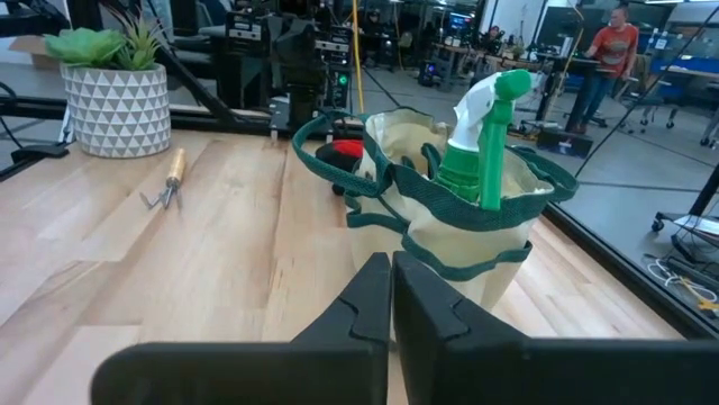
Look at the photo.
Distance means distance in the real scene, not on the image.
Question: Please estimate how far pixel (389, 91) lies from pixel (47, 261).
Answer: That's roughly 5653 millimetres.

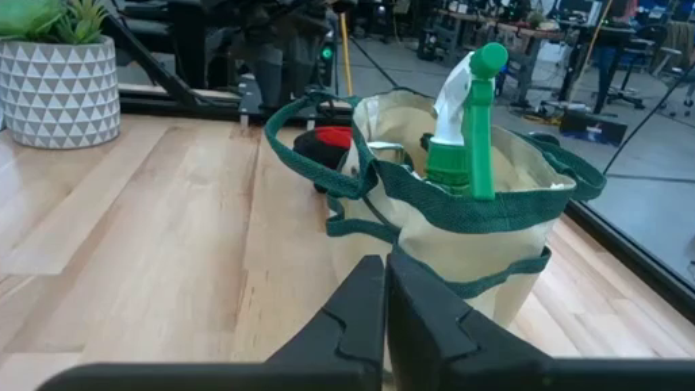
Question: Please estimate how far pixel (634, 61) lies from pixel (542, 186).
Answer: That's roughly 6286 millimetres.

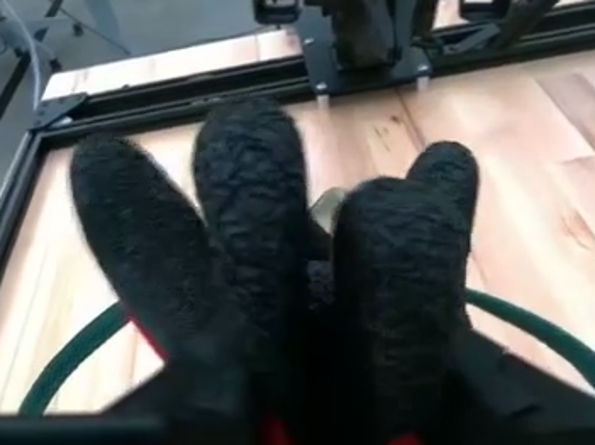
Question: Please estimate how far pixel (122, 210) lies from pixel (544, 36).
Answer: That's roughly 613 millimetres.

